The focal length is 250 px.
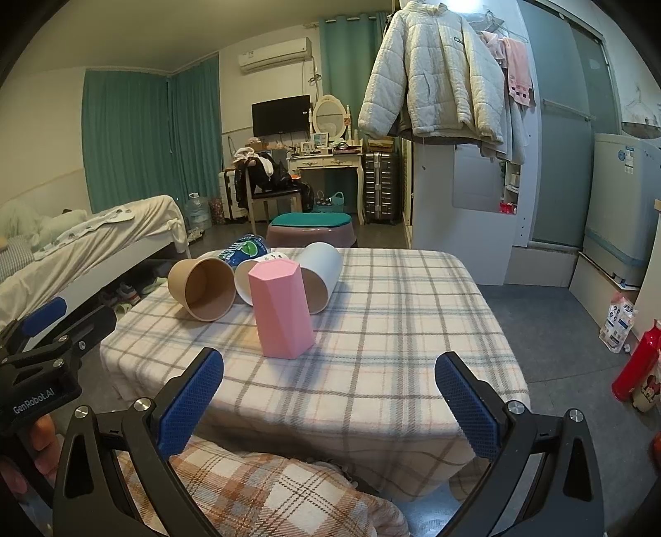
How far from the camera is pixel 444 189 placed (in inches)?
44.63

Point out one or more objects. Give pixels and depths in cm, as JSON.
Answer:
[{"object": "faceted pink cup", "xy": [281, 308], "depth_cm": 24.1}]

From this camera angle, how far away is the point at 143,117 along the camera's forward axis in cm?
221.0

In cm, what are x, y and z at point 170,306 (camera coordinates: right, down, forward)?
(-26.9, 4.9, 36.7)

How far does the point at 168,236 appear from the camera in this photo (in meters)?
1.554

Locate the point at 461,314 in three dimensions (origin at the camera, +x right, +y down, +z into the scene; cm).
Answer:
(17.4, 5.0, 30.6)

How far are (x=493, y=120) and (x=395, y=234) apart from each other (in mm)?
1508

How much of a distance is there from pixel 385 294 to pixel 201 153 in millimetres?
3680

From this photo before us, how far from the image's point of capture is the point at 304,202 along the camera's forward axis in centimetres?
188.6

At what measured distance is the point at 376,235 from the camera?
7.161 feet

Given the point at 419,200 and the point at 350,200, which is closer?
the point at 419,200

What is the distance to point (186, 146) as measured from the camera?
9.710ft

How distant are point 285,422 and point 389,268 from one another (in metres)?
0.319

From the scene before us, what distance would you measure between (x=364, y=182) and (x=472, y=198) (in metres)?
1.268

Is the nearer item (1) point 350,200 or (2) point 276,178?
(2) point 276,178

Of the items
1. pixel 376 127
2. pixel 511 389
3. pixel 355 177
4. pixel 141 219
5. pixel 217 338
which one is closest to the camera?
pixel 511 389

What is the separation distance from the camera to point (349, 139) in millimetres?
2397

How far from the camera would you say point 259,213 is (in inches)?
98.50
